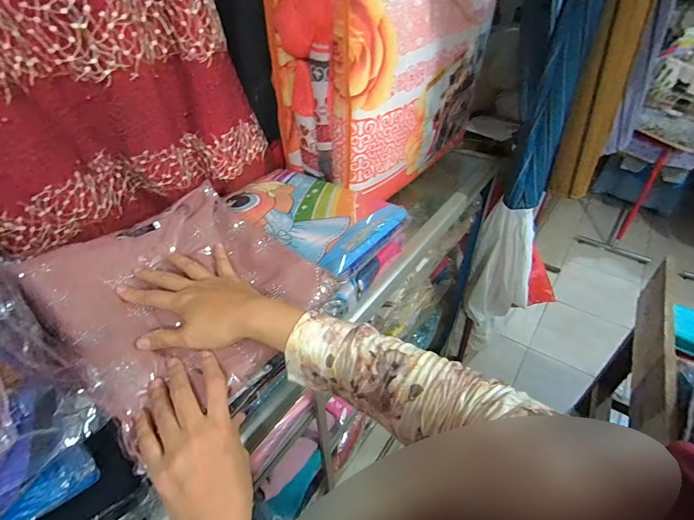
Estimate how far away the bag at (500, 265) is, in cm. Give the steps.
Edge pixels: (515, 209), (489, 330)
True span ≈ 37.3 cm
Span in pixels = √((515 - 489)² + (330 - 209)²) = 124 px
Focal length ≈ 360 px
Distance = focal length × true span / span in pixels = 360 × 37.3 / 124 = 108.3 cm
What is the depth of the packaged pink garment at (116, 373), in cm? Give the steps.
Edge pixels: (210, 184), (32, 374)
True span ≈ 30.6 cm
Span in pixels = √((210 - 32)² + (374 - 184)²) = 260 px
Distance = focal length × true span / span in pixels = 360 × 30.6 / 260 = 42.4 cm
